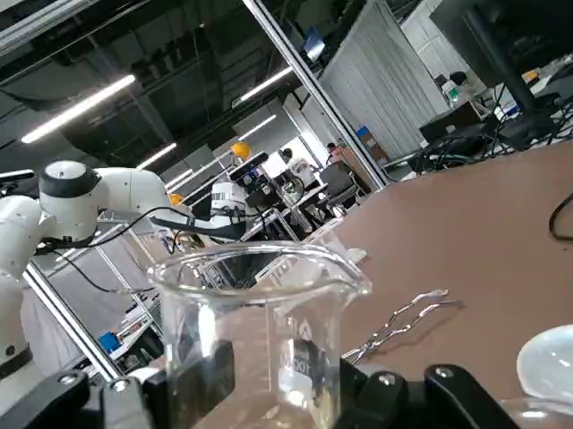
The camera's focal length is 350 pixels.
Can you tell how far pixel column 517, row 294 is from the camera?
I'd say 342 millimetres.
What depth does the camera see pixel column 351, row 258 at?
Maybe 765 millimetres.
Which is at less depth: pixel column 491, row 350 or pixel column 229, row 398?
Pixel column 229, row 398 sits closer.
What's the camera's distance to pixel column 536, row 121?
Somewhere near 770 millimetres.
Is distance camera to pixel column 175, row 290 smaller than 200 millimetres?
yep
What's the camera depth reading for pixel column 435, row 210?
It's about 716 millimetres away.
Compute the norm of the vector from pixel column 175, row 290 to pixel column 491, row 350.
Roughly 303 millimetres in a straight line.
